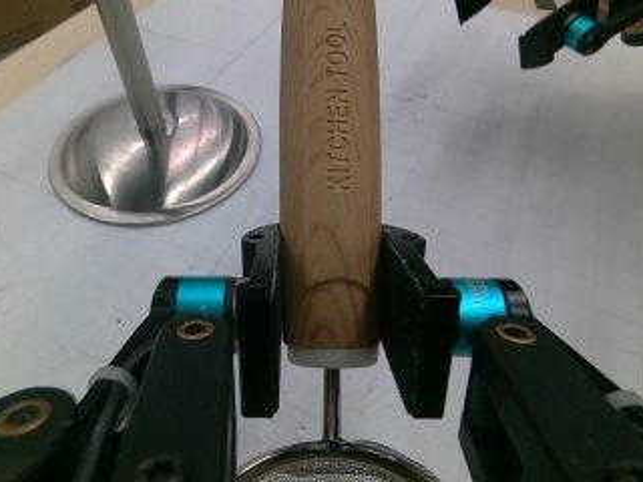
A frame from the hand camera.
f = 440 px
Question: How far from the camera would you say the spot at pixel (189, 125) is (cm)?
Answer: 31.4

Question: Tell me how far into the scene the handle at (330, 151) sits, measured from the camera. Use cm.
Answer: 8.7

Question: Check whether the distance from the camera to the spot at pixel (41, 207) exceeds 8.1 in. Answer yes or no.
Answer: Yes

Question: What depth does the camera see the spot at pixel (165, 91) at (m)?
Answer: 0.342

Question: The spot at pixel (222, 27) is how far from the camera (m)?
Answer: 0.420

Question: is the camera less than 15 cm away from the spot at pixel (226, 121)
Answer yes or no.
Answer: No

